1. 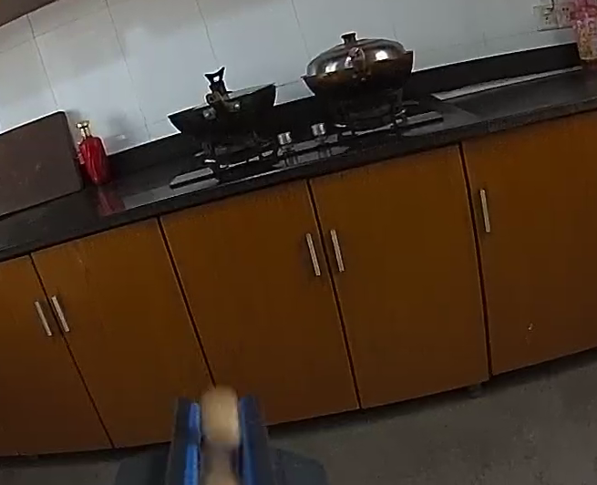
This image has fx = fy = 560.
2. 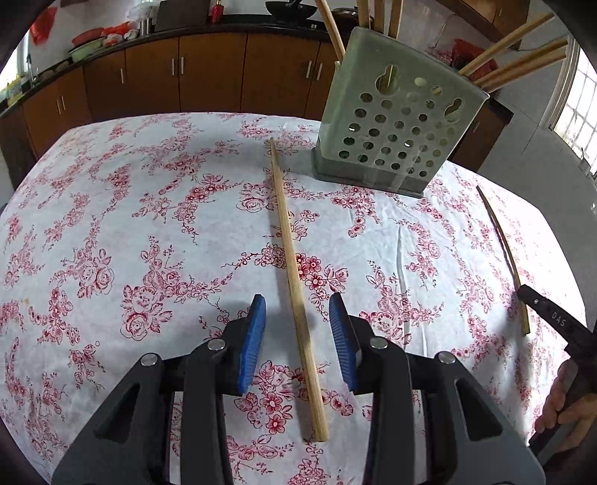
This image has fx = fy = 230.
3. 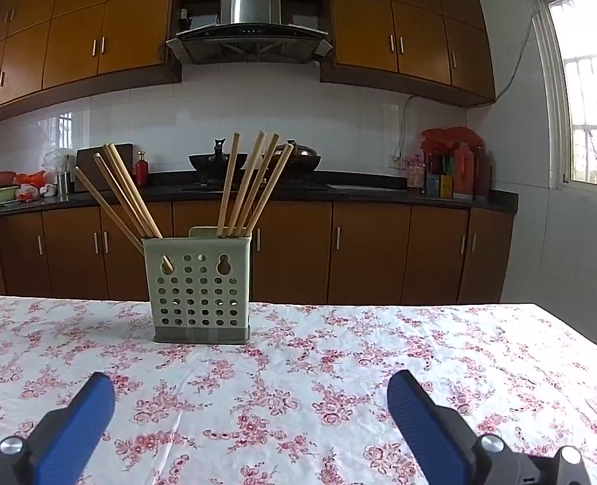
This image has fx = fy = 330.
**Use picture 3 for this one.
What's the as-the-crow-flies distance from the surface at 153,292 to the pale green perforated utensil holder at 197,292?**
0.06 m

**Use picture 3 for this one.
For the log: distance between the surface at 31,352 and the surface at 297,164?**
1.50 m

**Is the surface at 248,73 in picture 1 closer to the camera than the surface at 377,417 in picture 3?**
no

